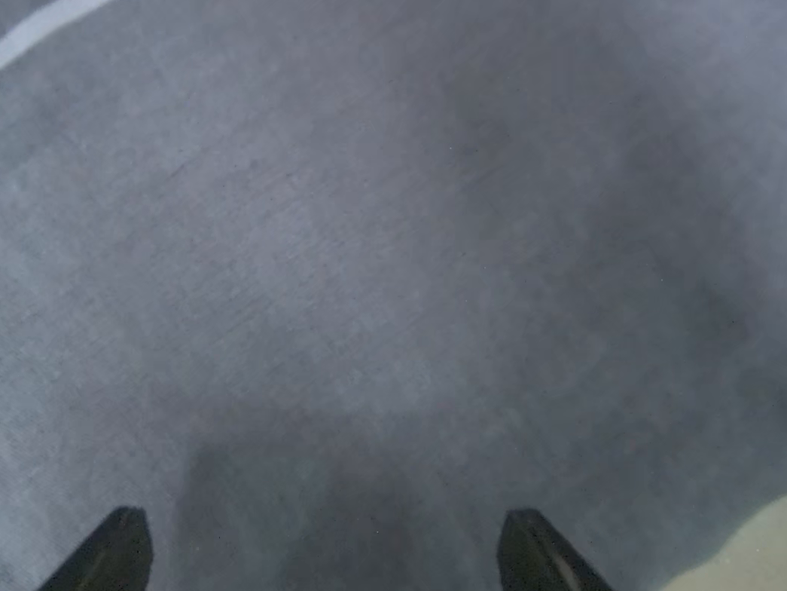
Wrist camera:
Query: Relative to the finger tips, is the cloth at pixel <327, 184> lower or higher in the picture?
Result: Higher
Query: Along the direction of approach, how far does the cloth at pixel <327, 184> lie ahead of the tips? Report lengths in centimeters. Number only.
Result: 5.8
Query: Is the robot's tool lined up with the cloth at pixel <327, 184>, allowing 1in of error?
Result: No
